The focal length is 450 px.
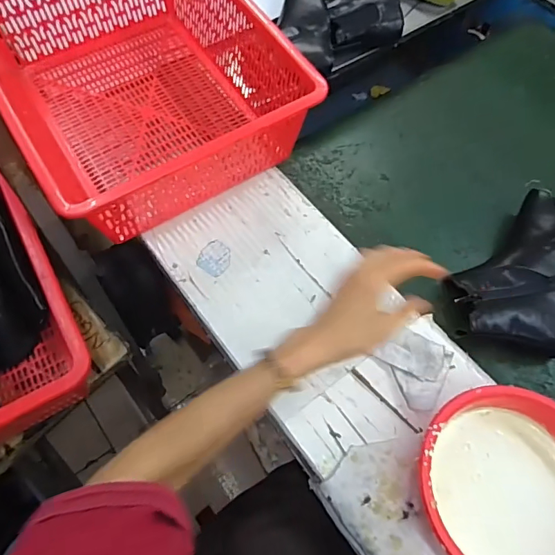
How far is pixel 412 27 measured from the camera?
2.978 feet

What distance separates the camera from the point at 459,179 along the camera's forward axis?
0.799 metres

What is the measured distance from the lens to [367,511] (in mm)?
491

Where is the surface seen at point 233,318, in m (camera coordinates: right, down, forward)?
(-0.059, 0.055, 0.598)

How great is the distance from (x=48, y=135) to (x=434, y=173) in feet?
2.090

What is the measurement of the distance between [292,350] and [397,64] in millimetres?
1258

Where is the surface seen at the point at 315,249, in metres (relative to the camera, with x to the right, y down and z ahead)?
(0.053, -0.040, 0.639)

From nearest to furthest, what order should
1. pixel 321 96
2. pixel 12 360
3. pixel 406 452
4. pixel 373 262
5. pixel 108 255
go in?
pixel 373 262
pixel 406 452
pixel 321 96
pixel 12 360
pixel 108 255

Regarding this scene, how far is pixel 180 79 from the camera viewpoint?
0.770m

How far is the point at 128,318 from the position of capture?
3.308ft

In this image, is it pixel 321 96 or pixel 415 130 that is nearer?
pixel 321 96

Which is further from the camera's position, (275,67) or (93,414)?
(93,414)

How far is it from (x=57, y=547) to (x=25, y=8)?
799mm

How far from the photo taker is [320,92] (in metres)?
0.583

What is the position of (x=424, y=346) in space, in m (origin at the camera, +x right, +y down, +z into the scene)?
(0.180, 0.085, 0.558)

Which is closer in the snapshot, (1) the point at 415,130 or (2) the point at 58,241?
(2) the point at 58,241

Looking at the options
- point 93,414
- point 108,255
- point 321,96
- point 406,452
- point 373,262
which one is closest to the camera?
point 373,262

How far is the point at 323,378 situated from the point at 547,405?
240mm

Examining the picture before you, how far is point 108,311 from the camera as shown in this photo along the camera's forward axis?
33.48 inches

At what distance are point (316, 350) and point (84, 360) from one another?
10.75 inches

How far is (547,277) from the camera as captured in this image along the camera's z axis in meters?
0.623

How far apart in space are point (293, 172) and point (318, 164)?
0.047 m

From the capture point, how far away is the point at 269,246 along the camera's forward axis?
0.646 meters
